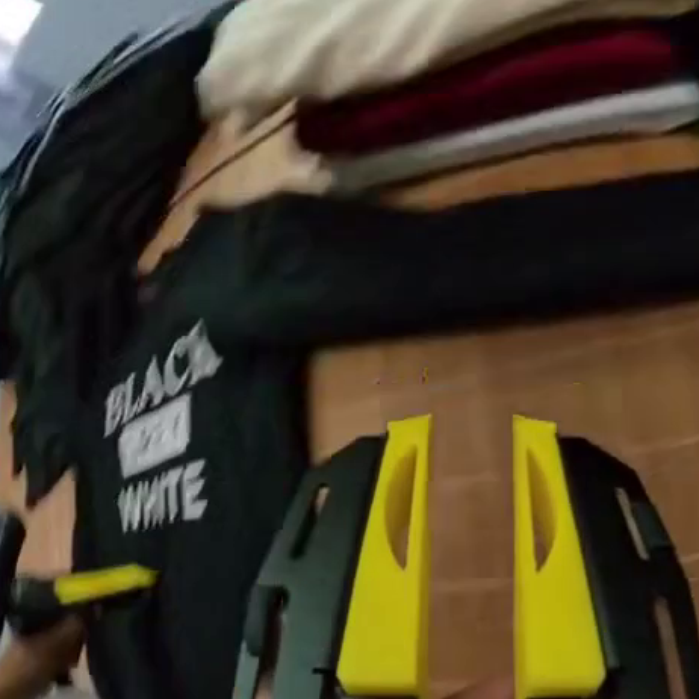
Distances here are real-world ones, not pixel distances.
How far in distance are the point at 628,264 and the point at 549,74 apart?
15.5cm

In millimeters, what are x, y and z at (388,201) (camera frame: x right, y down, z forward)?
(33, -148, 416)

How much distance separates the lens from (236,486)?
0.42 meters

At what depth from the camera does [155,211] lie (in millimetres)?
701

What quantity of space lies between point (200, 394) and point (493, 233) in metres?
0.37

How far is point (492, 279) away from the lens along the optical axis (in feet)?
0.97

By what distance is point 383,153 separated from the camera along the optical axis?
14.46 inches

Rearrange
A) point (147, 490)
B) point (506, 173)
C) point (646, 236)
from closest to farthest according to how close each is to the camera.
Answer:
point (646, 236) < point (506, 173) < point (147, 490)

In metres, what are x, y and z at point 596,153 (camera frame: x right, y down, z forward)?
(0.197, -0.181, 0.306)

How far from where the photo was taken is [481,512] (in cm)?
27.0

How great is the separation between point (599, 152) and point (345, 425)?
327 mm

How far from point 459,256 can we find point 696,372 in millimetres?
193

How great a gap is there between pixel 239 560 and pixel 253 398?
0.536 feet

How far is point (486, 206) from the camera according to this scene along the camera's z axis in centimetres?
32.4

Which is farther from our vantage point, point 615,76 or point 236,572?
point 236,572

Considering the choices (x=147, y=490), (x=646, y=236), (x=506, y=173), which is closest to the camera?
(x=646, y=236)

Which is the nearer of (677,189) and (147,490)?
(677,189)

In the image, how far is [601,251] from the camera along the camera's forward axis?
0.26 metres

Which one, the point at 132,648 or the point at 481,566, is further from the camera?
the point at 132,648

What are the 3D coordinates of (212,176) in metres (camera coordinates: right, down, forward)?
(-0.221, -0.270, 0.641)

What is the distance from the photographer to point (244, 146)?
607 mm

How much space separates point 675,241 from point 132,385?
2.219ft

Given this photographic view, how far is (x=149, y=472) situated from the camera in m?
0.53
